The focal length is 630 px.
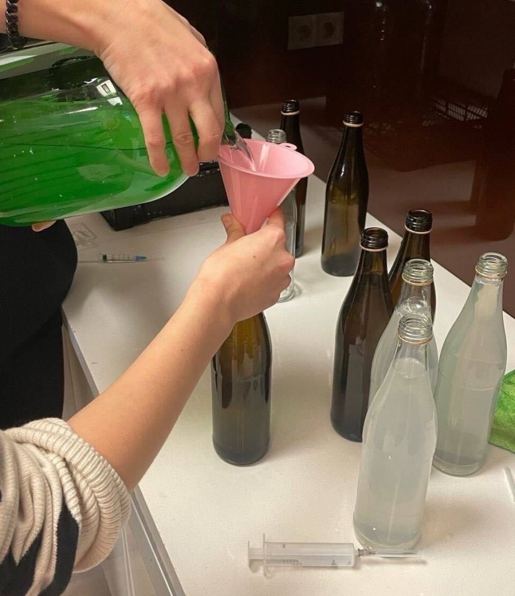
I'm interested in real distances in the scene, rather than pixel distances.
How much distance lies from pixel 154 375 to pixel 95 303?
1.67ft

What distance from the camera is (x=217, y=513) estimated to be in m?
0.67

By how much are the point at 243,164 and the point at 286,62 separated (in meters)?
0.81

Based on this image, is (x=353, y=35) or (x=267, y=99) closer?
(x=353, y=35)

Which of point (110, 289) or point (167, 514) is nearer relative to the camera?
point (167, 514)

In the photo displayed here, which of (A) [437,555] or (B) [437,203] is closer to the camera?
(A) [437,555]

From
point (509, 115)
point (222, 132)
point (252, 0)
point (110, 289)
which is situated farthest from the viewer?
point (252, 0)

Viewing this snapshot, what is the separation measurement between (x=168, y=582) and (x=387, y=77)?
2.88 ft

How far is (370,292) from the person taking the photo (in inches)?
29.6

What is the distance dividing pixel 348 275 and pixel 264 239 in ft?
1.53

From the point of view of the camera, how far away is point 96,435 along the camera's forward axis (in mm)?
490

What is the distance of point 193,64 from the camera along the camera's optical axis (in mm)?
581

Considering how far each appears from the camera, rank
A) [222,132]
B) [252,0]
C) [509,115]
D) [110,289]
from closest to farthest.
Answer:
[222,132] < [509,115] < [110,289] < [252,0]

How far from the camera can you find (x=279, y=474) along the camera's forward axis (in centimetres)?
72

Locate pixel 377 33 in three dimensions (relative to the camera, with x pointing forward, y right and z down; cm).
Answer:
(111, 21, -47)

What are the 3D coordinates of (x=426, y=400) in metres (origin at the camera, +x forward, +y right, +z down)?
(0.57, 0.15, 0.09)

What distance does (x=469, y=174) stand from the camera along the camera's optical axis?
98cm

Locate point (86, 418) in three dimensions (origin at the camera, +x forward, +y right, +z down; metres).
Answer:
(0.50, -0.14, 0.10)

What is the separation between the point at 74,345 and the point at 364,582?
0.54 m

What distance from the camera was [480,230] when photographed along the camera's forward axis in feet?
3.24

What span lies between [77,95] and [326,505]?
1.68ft

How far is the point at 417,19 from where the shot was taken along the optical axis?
994 millimetres

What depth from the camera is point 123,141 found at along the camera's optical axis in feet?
2.11
